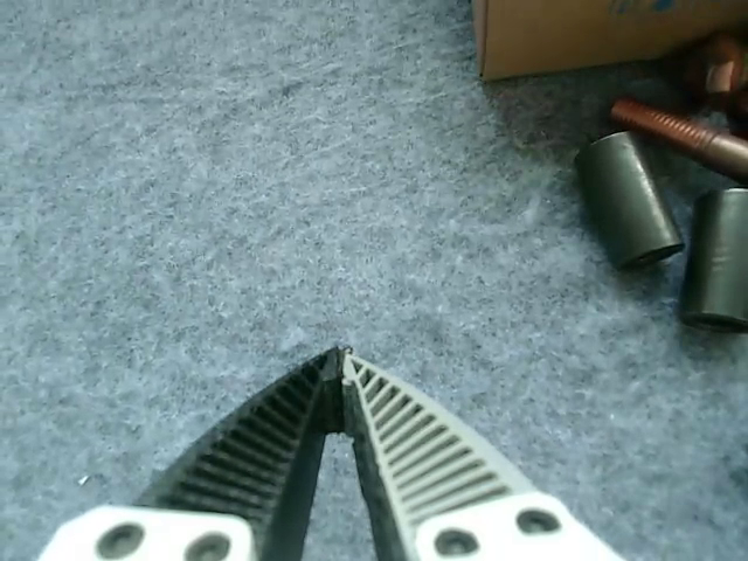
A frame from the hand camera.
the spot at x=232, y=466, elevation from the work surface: 6.4 cm
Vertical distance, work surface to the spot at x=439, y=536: 7.4 cm
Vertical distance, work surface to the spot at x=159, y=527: 8.1 cm
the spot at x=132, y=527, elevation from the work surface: 8.1 cm
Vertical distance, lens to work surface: 15.3 cm
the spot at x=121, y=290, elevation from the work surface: 0.0 cm
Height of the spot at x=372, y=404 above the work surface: 4.5 cm
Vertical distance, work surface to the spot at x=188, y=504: 7.3 cm
